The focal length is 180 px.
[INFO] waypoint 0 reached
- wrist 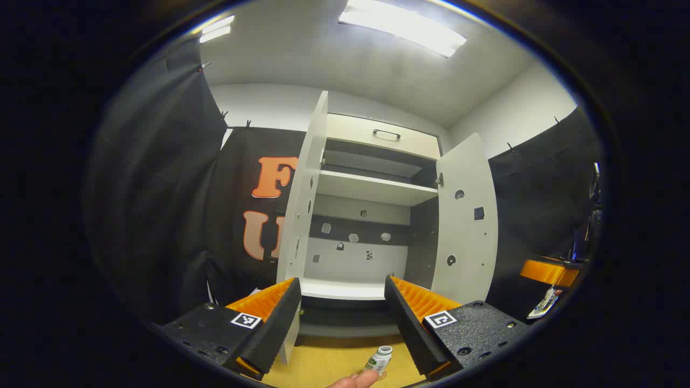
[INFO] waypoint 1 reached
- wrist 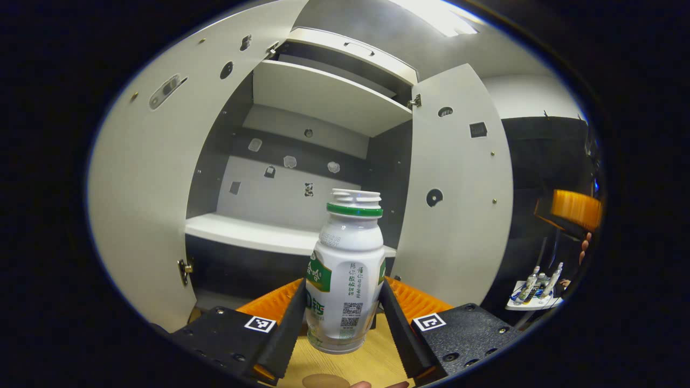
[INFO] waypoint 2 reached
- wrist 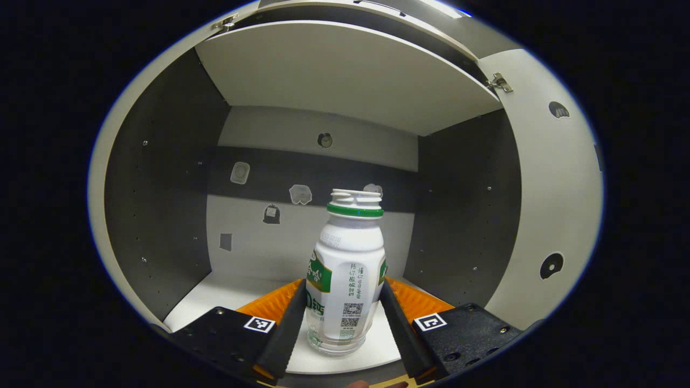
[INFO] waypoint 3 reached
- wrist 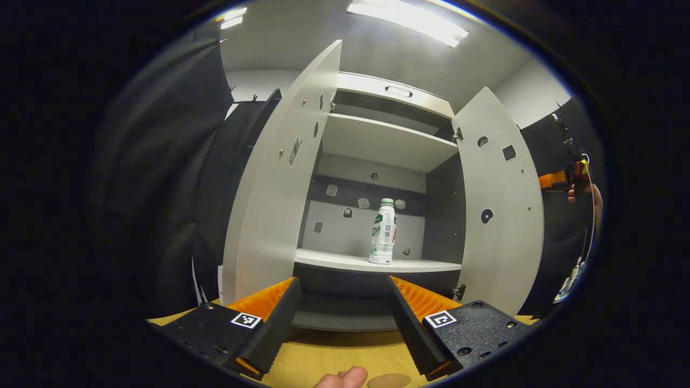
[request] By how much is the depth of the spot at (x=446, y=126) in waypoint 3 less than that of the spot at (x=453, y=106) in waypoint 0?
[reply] 1239 mm
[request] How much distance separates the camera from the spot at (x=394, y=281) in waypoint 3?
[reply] about 132 mm
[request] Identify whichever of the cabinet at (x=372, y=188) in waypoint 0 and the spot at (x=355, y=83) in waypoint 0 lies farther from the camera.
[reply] the spot at (x=355, y=83) in waypoint 0
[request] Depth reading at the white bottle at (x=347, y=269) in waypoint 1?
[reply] about 92 mm
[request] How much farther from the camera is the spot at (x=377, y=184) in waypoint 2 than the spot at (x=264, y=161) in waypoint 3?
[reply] 238 mm
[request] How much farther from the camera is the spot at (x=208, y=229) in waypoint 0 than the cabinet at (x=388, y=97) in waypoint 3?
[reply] 222 mm
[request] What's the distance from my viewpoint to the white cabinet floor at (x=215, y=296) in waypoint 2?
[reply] about 199 mm
